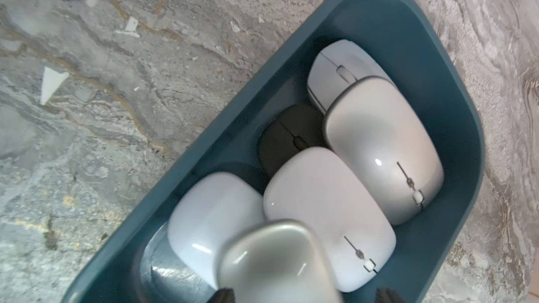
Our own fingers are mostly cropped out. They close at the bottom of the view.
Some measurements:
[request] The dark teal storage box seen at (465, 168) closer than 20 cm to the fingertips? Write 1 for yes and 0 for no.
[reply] 1
